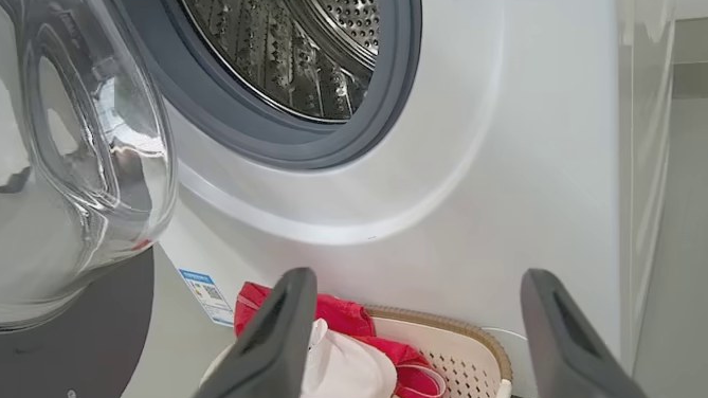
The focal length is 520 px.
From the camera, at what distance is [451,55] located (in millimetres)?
388

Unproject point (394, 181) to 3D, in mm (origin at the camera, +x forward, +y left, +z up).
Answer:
(488, -37, 16)

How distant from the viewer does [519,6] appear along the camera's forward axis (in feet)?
1.07

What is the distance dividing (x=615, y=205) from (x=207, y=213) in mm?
465

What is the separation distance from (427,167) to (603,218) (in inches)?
6.07

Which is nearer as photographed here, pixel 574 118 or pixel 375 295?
pixel 574 118

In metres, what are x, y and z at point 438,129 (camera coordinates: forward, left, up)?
(0.430, -0.069, 0.057)

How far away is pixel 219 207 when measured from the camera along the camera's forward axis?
0.63m

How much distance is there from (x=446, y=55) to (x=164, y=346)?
2.359 feet

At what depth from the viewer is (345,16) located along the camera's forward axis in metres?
0.86

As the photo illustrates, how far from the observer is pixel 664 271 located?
673 mm

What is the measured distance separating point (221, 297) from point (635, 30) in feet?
2.08

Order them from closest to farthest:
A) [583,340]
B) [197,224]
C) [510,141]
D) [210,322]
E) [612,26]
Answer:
1. [583,340]
2. [612,26]
3. [510,141]
4. [197,224]
5. [210,322]

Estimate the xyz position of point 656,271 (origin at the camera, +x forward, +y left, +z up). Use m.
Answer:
(0.677, -0.418, -0.099)

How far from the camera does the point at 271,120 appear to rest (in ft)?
1.99

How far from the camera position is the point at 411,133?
1.479 feet

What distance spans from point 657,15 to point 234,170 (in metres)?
0.46

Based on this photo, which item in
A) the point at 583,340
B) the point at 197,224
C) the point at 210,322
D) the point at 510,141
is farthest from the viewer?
the point at 210,322

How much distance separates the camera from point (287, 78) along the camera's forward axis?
2.661ft

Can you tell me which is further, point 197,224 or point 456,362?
point 197,224

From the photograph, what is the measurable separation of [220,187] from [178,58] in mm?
148

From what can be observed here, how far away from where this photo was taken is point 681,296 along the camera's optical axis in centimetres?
62.9

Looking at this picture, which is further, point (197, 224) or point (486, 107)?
point (197, 224)
